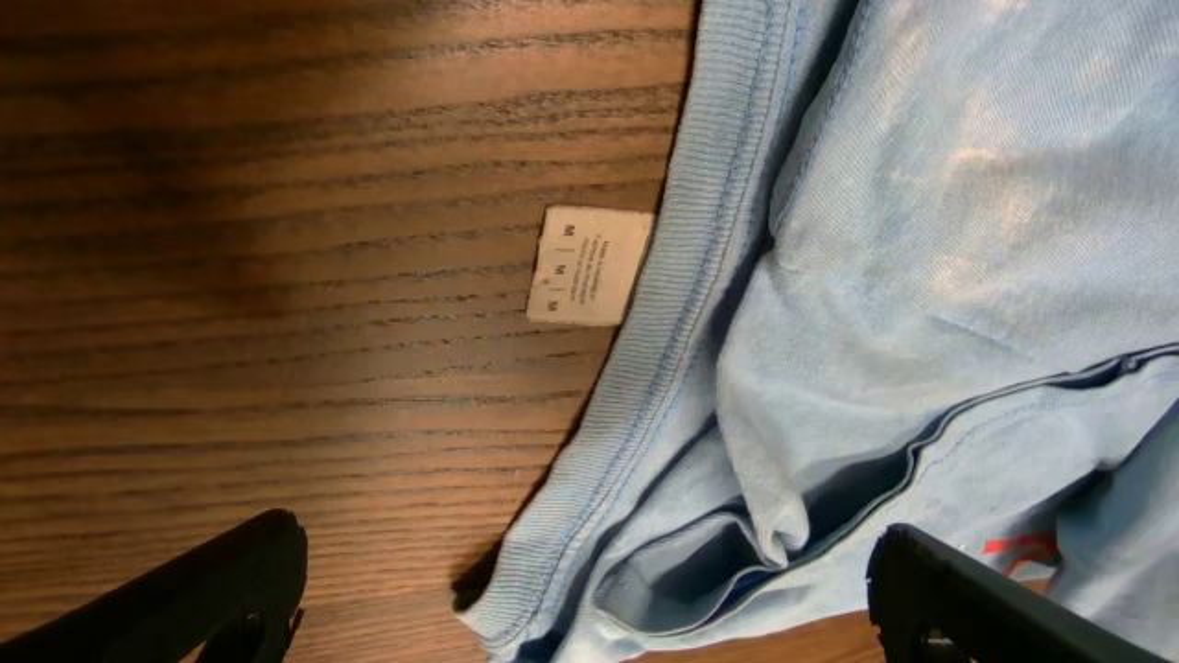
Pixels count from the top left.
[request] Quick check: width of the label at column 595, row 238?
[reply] approx. 0.022 m
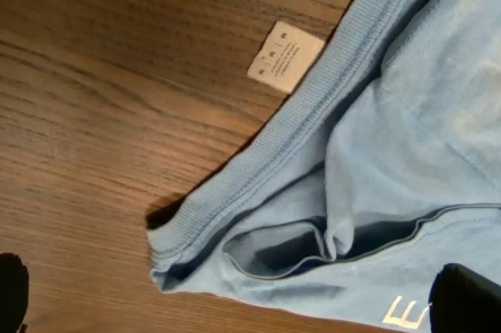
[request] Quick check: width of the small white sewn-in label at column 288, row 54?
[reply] approx. 0.021 m
